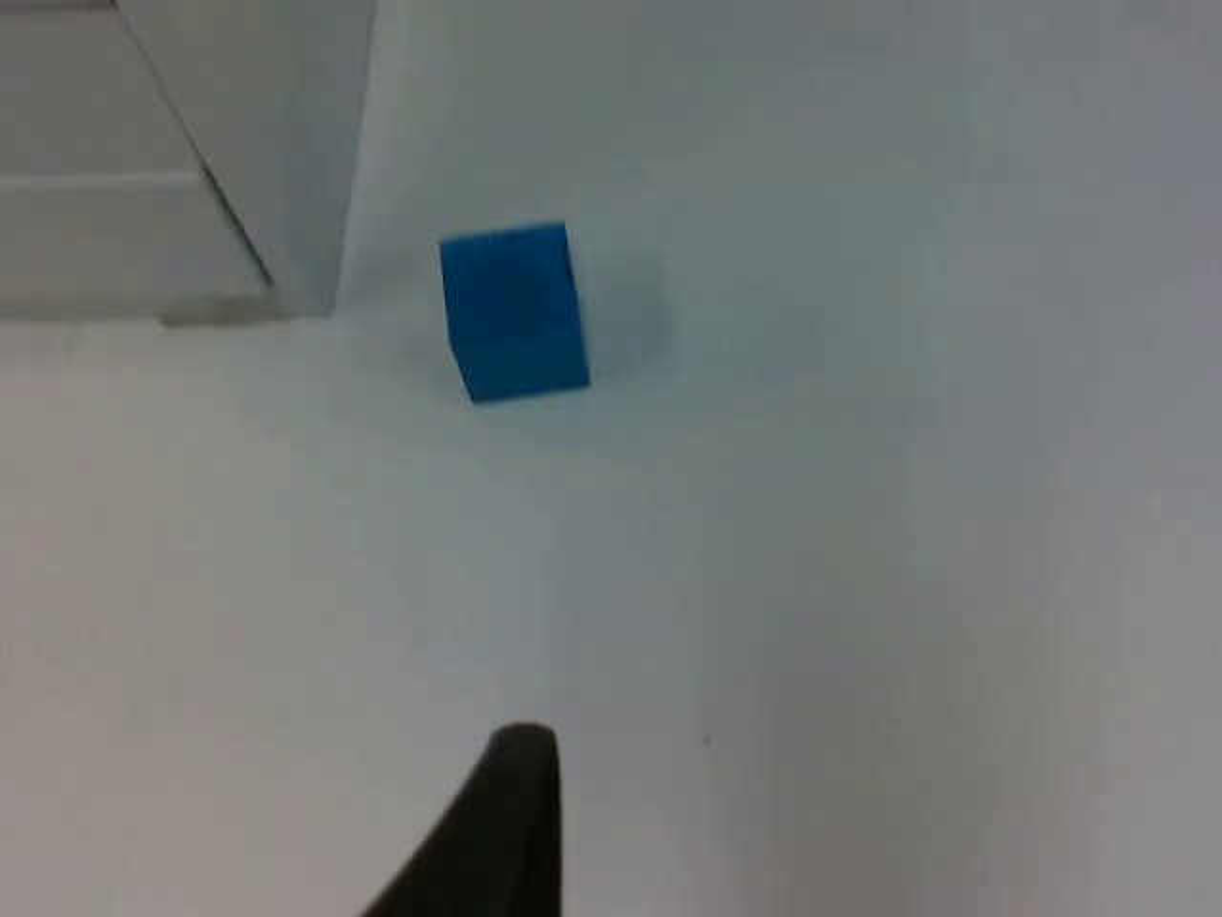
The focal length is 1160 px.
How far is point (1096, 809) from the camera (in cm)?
38.5
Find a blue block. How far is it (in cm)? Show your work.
Pixel: (510, 287)
Edges: (500, 231), (525, 395)
Size in pixels = sqrt((525 - 500)^2 + (395 - 231)^2) = 166 px
Actual size: about 6.4 cm
Depth = focal length * actual size / size in pixels = 1160 * 6.4 / 166 = 44.7 cm
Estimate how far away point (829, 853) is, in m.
0.385
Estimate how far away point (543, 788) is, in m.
0.102
